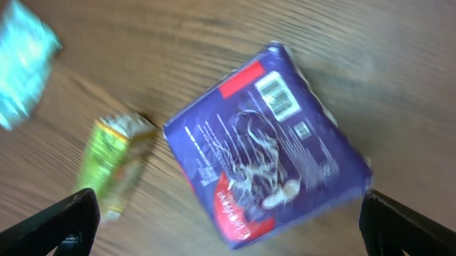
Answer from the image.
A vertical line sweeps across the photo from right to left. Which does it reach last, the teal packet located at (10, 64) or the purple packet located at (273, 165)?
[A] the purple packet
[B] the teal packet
B

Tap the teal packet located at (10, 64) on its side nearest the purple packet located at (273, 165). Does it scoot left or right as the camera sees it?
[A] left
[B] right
A

